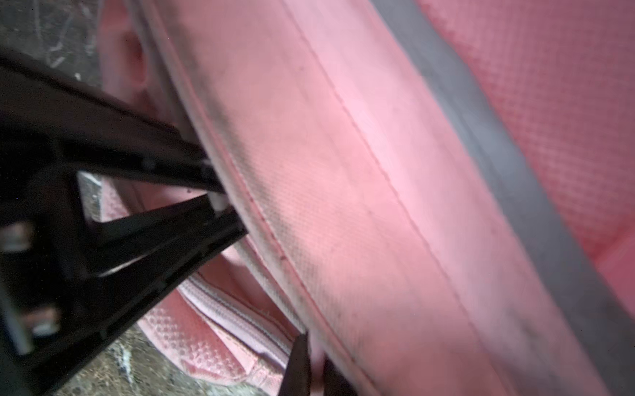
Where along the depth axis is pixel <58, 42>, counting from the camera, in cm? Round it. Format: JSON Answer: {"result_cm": 21}
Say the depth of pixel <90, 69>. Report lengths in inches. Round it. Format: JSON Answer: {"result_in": 8}
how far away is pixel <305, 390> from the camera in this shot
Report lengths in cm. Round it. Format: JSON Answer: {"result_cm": 6}
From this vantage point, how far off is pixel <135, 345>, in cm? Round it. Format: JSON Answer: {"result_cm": 19}
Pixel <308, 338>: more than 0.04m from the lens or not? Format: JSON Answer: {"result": true}
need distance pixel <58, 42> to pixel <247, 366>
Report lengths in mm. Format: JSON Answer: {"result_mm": 288}
